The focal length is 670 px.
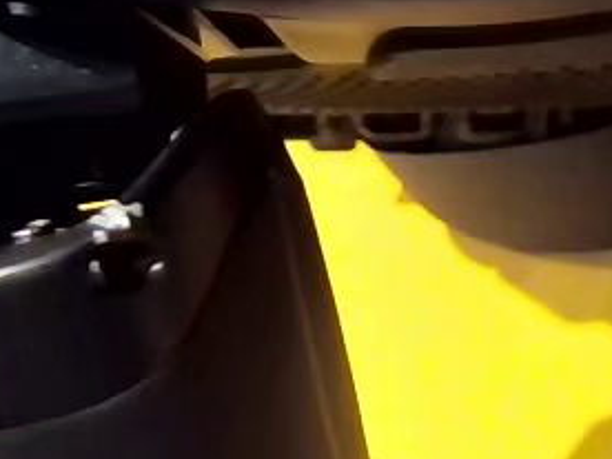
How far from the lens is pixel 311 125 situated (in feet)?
0.304

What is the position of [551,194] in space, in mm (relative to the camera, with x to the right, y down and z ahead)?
(52, -7, 138)

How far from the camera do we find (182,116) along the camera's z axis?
2.57 inches

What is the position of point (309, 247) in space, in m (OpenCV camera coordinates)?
(0.001, 0.002, 0.074)

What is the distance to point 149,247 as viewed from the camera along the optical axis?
50mm

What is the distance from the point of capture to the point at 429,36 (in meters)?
0.066

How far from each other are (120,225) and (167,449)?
1.8 cm

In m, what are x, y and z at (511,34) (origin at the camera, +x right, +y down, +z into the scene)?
(0.021, -0.020, 0.067)

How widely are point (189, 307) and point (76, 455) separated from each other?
0.013 m

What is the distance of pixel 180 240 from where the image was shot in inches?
2.09

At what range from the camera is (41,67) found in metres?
0.063

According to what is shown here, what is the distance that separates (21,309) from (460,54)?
0.048m

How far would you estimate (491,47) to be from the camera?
6.9cm

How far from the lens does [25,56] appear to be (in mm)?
63

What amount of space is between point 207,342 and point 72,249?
1.3cm

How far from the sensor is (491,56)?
0.070m
